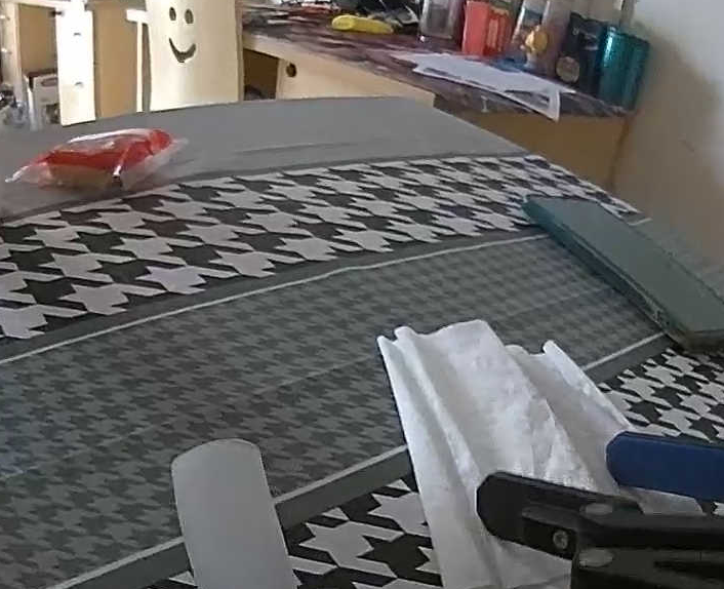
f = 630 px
whats closer to the camera the white foam cylinder at pixel <232, 533> or the red packet at pixel <98, 158> white foam cylinder
How far back from the lens is the dark flat case at pixel <642, 271> (millimeters)? Digits only. 342
How far does the houndstooth tablecloth at pixel <6, 266> lie from the point of view of this shot (millimeters)? Digits only. 246
Next, the distance between the red packet at pixel <98, 158> and the spot at pixel <674, 248>. In millimeters, please. Digits only. 377
Where along the depth axis is the crumpled white paper towel at pixel <488, 430>, counting from the camera (millimeters)? Digits only. 200
Tell me the distance between the camera and the spot at pixel <671, 193>. In millimeters, please. Digits only. 1030
Find the depth of the spot at pixel <99, 42>. In millimeters, please. Digits only. 1475
